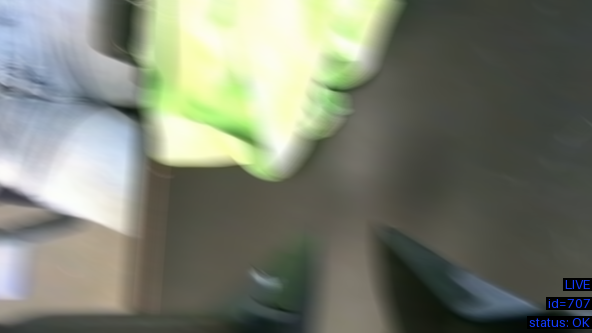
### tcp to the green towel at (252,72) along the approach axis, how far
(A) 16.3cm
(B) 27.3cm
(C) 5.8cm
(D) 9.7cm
(A)

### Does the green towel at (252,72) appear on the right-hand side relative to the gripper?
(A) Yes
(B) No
(B)

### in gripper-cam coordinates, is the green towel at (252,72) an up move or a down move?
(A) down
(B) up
(B)

